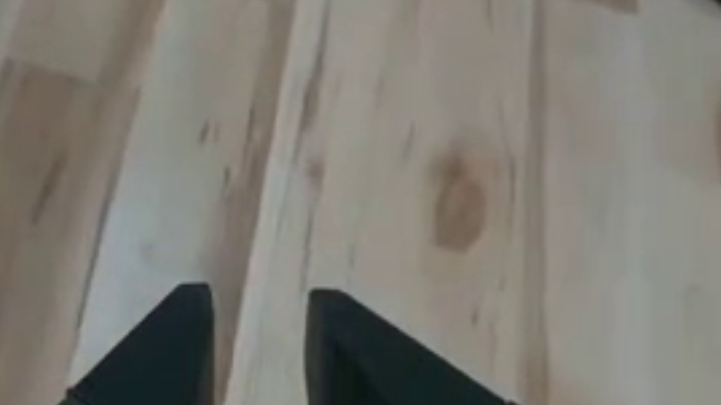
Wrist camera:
1. From the camera, how far is pixel <639, 175> (metres)?
0.326
2. Quick one: pixel <180, 17> or pixel <199, 355>, which is farther out from the camera?
pixel <180, 17>
3. Pixel <548, 20>: more than 0.2 m from the lens or not? Answer yes or no.
yes
4. Range to pixel <84, 395> (metres)?
0.071
5. depth from camera for pixel <285, 398>
(Unit: metres)
0.250
